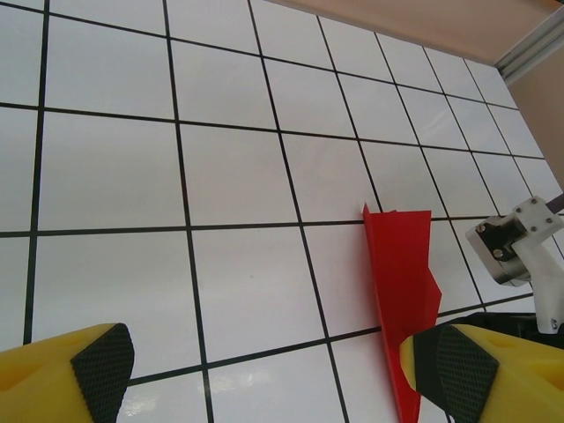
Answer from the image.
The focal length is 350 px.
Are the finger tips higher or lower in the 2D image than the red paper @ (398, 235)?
Lower.
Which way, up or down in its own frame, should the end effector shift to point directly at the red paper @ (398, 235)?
Down.
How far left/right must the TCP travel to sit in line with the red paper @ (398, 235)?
Right by 10.6 cm.
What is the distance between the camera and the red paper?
32.1 cm.
